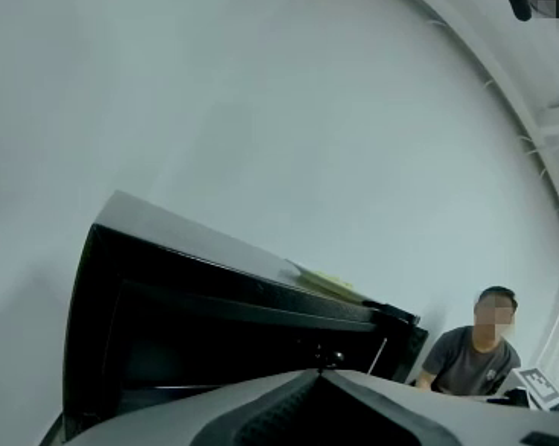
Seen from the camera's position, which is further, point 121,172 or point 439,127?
point 439,127

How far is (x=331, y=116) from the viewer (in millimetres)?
930

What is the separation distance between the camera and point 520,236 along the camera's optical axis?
1.284 metres

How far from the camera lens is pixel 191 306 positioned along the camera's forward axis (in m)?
0.127

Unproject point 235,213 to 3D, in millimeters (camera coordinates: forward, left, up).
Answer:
(854, 162, 35)

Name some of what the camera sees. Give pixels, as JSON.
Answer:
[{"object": "fridge", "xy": [178, 324]}]

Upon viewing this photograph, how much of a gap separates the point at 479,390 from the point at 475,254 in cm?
85.6

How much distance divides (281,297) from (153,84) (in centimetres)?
92.4

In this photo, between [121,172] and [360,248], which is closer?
[121,172]

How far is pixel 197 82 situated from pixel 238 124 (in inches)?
8.69

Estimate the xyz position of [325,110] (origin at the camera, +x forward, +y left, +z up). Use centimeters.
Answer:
(92.5, -17.9, 47.9)

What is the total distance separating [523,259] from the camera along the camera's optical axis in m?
1.311

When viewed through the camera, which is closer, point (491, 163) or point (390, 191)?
point (390, 191)

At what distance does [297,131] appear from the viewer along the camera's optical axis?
0.901 m

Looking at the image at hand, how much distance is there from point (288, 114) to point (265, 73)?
19.3cm

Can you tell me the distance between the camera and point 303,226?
0.916m

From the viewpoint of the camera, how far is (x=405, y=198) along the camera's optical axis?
1.024 meters

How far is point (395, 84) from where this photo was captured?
1.000 metres
